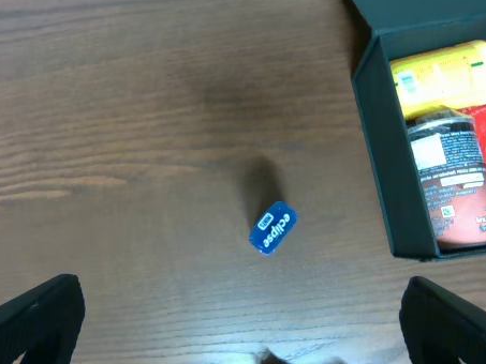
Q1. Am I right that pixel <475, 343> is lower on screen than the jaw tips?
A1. yes

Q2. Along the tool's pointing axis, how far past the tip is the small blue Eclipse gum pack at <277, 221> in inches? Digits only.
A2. 6

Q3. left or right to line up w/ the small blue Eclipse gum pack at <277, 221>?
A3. right

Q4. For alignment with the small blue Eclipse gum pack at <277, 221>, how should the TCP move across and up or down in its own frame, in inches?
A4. right by 1, down by 3

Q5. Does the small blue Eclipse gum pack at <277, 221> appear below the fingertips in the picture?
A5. no

